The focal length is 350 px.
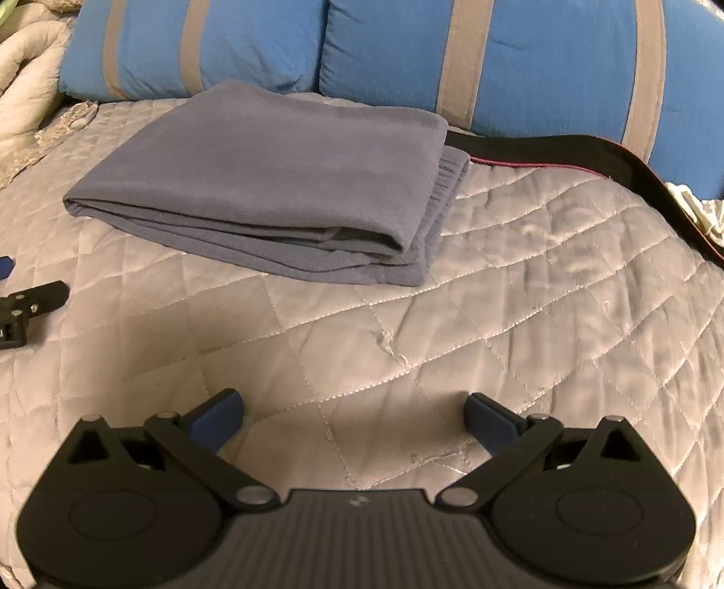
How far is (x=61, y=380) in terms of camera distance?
0.436 feet

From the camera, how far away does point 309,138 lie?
0.237m

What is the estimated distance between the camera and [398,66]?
345mm

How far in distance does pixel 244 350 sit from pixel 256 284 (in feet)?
0.147

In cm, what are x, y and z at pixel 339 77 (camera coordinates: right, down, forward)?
(-2.8, -27.8, 38.2)

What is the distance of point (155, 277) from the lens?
7.55 inches

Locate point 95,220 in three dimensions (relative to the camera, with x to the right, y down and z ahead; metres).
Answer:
(-0.221, -0.065, 0.223)

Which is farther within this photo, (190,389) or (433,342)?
(433,342)

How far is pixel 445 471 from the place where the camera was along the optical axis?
0.124 meters

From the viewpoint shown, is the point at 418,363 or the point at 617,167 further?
the point at 617,167

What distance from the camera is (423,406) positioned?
14.5 cm

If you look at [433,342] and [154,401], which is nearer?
[154,401]

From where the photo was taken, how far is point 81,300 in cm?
17.3

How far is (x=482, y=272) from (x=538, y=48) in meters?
0.290

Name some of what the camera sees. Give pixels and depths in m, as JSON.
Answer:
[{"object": "ribbed hem", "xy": [445, 191], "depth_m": 0.228}]

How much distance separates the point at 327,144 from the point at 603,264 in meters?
0.219

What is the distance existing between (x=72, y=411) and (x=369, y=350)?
0.159 metres

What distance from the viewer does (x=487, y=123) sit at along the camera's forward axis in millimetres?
346
